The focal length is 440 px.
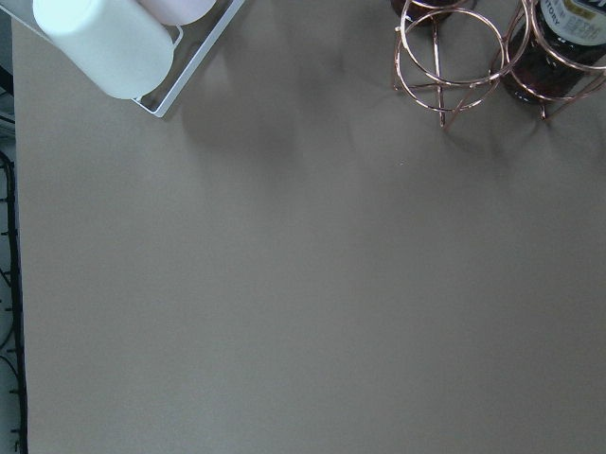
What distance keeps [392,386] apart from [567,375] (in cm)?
14.8

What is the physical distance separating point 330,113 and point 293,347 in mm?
225

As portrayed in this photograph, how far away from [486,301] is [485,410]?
95 millimetres

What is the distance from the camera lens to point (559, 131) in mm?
385

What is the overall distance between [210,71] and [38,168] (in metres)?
0.214

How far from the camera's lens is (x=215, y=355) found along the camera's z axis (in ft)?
1.403

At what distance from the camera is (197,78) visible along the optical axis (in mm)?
444

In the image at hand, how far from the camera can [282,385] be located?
41.6cm

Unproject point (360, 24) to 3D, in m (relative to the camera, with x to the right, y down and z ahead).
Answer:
(0.054, -0.196, 0.420)

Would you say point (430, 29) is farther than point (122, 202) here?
No

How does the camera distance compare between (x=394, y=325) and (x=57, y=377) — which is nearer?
(x=394, y=325)

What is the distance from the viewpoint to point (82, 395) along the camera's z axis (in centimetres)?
44.9

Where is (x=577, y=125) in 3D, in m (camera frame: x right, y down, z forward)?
(0.238, -0.091, 0.382)

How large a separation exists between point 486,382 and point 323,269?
17.4cm

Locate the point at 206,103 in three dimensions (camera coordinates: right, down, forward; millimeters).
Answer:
(-97, -126, 441)

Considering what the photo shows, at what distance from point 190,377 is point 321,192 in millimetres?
221

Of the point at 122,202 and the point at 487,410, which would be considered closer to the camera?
the point at 487,410

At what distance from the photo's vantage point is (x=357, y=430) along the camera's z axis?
1.320ft

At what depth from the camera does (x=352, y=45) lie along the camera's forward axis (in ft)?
1.377

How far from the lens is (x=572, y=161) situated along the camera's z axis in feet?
1.253

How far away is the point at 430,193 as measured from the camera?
1.314ft
